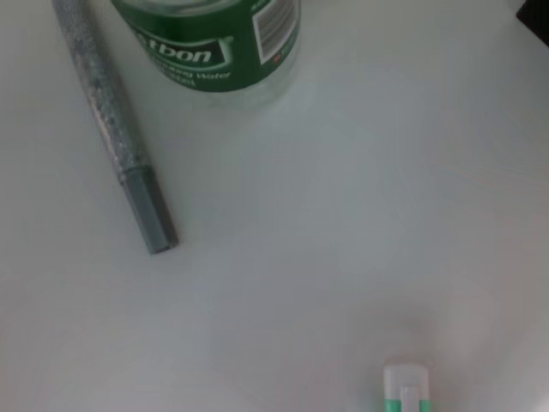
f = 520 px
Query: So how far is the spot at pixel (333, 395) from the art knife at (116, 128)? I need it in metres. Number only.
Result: 0.128
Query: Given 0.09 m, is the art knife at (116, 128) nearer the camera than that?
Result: no
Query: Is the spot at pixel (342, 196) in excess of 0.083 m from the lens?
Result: yes
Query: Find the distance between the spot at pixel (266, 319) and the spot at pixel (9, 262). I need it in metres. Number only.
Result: 0.101
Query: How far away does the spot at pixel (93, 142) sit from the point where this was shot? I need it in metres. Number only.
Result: 0.206
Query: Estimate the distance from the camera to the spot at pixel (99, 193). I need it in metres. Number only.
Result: 0.203
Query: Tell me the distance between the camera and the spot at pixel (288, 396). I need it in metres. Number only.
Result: 0.192
